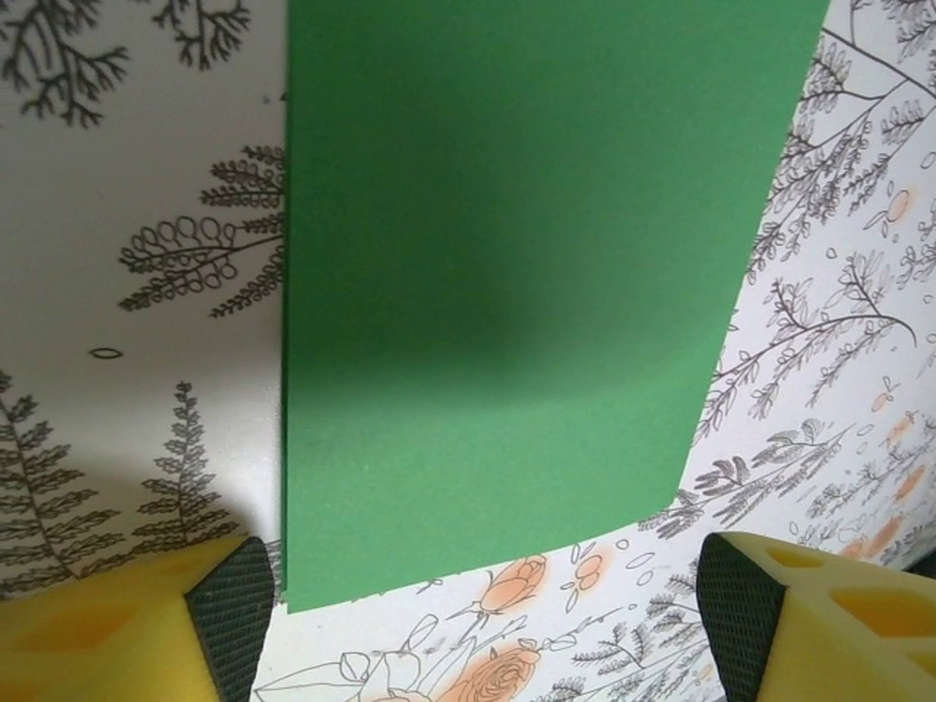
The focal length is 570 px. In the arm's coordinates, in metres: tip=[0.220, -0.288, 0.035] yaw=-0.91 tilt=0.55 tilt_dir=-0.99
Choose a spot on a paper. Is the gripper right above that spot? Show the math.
Paper: pixel (497, 278)
Spot straight below the gripper: (426, 489)
Gap right in the picture ≈ 0.015 m
Gap up in the picture ≈ 0.040 m
Picture right, in the arm's axes = (cos(yaw), sin(yaw)) = (cos(-0.91), sin(-0.91)) = (0.614, -0.790)
Picture up, in the arm's axes = (-sin(yaw), cos(yaw)) = (0.790, 0.614)
Move = gap right × picture right + gap up × picture up = 0.015 × (0.614, -0.790) + 0.040 × (0.790, 0.614) = (0.041, 0.013) m
New position = tip + move = (0.220, -0.288) + (0.041, 0.013) = (0.261, -0.275) m
Length of the move = √(0.041² + 0.013²) = 0.043 m
Lined up (within 0.02 m)? 0.043 ≥ 0.02, so no
